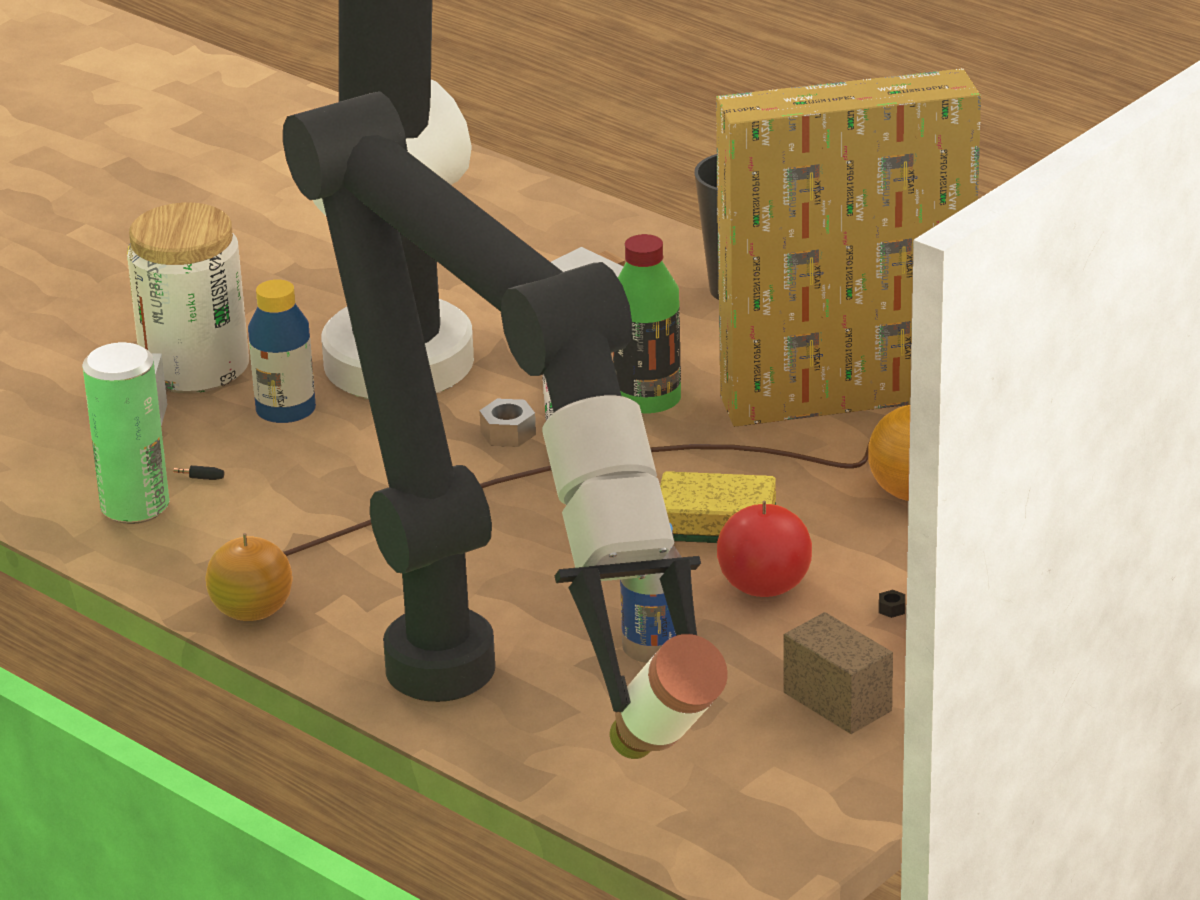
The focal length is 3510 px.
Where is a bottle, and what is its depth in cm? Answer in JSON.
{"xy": [652, 328], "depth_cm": 275.9}
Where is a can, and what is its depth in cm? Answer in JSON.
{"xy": [126, 432], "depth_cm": 263.7}
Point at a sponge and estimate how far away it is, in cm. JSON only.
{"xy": [710, 501], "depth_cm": 263.4}
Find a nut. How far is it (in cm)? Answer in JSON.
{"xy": [892, 603], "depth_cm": 254.5}
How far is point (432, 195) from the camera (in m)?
2.320
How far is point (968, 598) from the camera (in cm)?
201.6
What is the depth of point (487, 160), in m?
3.182
